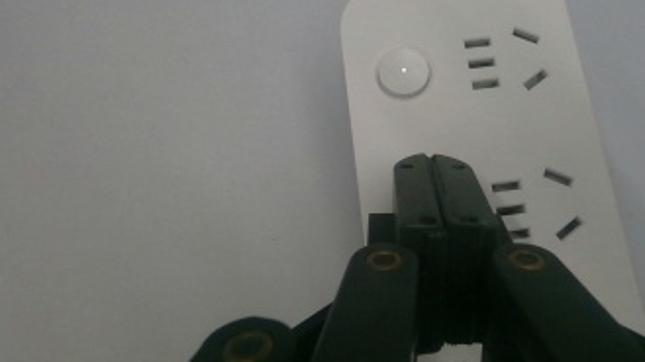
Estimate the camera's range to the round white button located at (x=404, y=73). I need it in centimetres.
11.8
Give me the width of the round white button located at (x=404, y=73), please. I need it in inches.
0.6
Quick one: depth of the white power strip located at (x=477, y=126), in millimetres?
116
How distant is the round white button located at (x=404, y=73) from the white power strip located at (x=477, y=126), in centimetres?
2.5
